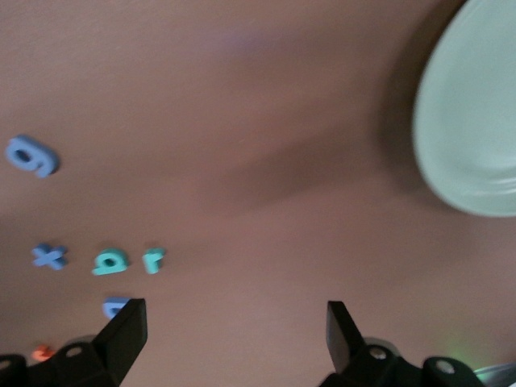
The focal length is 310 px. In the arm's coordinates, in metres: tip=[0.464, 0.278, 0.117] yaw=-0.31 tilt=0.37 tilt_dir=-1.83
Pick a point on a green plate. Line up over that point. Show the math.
Green plate: pixel (464, 113)
Spot straight below the gripper: (243, 196)
Offset right in the image ≈ 0.172 m
Offset up in the image ≈ 0.072 m
Image right, in the arm's axes = (cos(yaw), sin(yaw)) = (cos(-0.31), sin(-0.31)) = (0.952, -0.305)
Image up, in the arm's axes = (-sin(yaw), cos(yaw)) = (0.305, 0.952)
Move = offset right · image right + offset up · image up = 0.172 · (0.952, -0.305) + 0.072 · (0.305, 0.952) = (0.186, 0.016) m
Goal = tip + move = (0.464, 0.278) + (0.186, 0.016) = (0.650, 0.294) m
Length of the move = √(0.186² + 0.016²) = 0.187 m
Lined up to begin with (within 0.02 m)? 0.187 ≥ 0.02, so no
